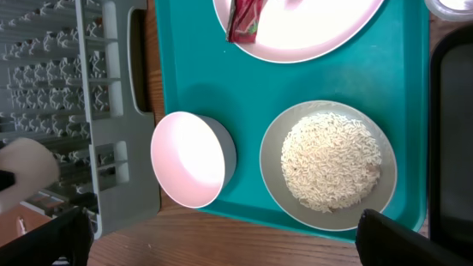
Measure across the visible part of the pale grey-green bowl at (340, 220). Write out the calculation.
True size ≈ 12.0 cm
Opposite edges: (273, 198), (381, 131)
Size in pixels = √((381 − 273)² + (198 − 131)²) = 127 px
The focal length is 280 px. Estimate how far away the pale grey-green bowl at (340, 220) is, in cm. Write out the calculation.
Distance from the camera = focal length × true size / size in pixels = 280 × 12.0 / 127 = 26.5 cm
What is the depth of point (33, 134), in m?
0.625
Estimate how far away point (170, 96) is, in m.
0.396
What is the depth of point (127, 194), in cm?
39.7
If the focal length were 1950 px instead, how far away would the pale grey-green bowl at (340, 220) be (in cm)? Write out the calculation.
Distance from the camera = focal length × true size / size in pixels = 1950 × 12.0 / 127 = 184.3 cm
